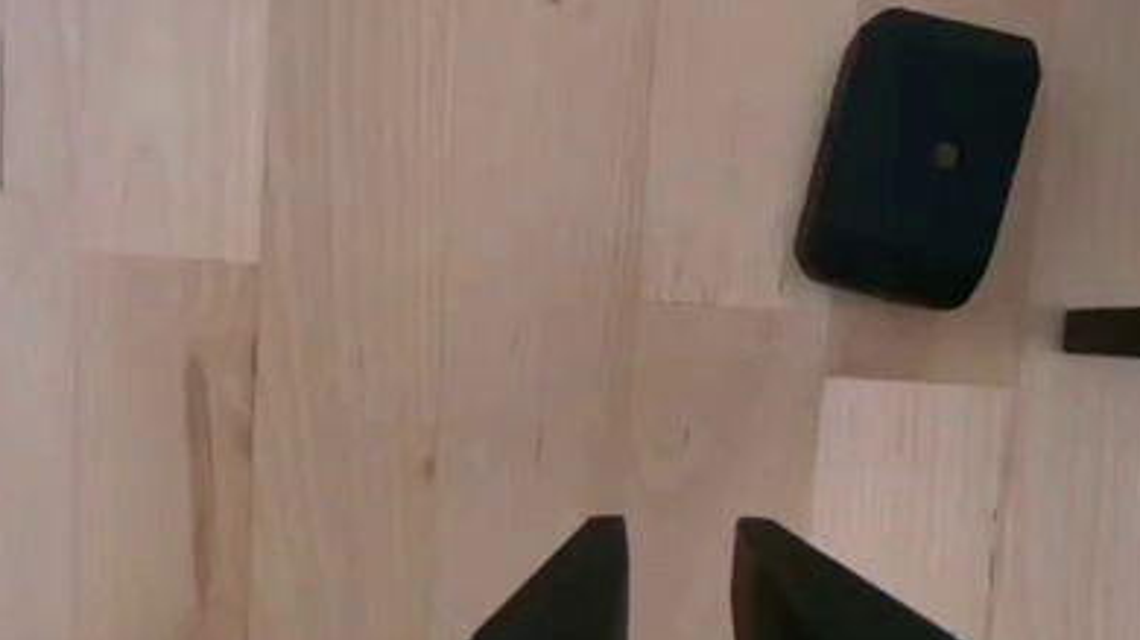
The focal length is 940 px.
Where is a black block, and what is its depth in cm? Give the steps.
Position in the image: (922, 156)
Edge pixels: (881, 296), (953, 22)
Size in pixels = √((953 - 881)² + (296 - 22)²) = 283 px
Real size ≈ 6.2 cm
Depth = focal length × real size / size in pixels = 940 × 6.2 / 283 = 20.6 cm
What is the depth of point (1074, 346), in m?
0.230
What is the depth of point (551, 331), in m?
0.235
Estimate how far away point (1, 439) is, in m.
0.242
